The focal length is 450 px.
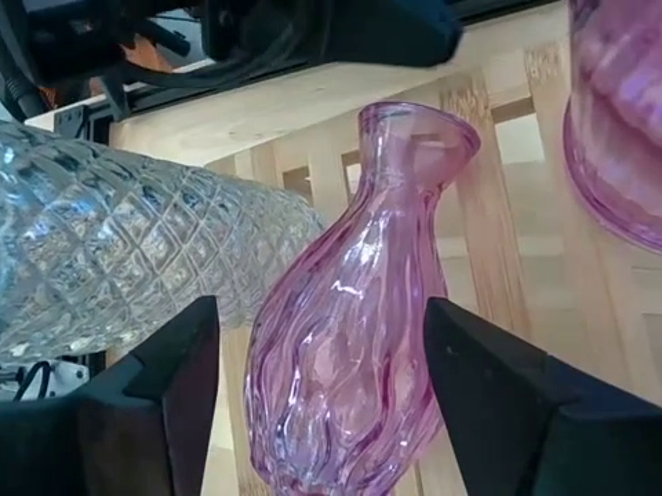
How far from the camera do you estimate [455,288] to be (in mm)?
318

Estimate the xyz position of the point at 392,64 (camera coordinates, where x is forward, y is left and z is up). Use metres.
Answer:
(0.134, -0.018, 0.054)

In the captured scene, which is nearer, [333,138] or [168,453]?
[168,453]

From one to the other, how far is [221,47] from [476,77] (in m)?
0.217

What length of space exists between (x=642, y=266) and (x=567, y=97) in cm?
11.1

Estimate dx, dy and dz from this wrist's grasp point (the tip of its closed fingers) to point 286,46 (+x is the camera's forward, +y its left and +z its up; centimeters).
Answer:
(3.9, 1.6, 8.6)

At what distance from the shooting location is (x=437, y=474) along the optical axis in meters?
0.320

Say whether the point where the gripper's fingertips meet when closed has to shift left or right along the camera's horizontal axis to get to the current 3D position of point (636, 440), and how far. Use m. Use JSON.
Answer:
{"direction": "right", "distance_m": 0.029}

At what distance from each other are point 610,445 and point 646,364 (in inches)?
10.59

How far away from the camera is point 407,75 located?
0.338m

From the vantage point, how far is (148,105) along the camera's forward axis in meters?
0.468

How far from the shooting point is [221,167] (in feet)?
1.387

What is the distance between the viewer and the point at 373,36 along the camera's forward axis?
0.132 metres

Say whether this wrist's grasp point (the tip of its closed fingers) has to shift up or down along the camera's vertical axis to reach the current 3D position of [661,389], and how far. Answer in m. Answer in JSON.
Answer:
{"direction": "down", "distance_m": 0.061}

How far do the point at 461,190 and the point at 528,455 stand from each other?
27.0 cm

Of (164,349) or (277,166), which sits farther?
(277,166)

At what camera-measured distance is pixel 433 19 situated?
124 mm

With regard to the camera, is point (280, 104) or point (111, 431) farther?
point (280, 104)

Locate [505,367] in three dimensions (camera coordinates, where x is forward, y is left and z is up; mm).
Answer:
(70, -26, -18)

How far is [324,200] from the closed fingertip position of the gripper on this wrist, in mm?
265

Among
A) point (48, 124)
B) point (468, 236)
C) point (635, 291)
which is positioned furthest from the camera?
point (48, 124)

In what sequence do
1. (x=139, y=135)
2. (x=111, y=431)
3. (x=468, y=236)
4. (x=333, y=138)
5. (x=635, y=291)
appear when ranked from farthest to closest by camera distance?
(x=139, y=135)
(x=333, y=138)
(x=468, y=236)
(x=635, y=291)
(x=111, y=431)

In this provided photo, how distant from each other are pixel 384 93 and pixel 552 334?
20.6 cm

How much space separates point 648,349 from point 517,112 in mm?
161

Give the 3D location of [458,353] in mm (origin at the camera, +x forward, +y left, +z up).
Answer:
(85, -23, -19)

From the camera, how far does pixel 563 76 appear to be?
291 millimetres

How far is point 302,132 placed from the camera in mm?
380
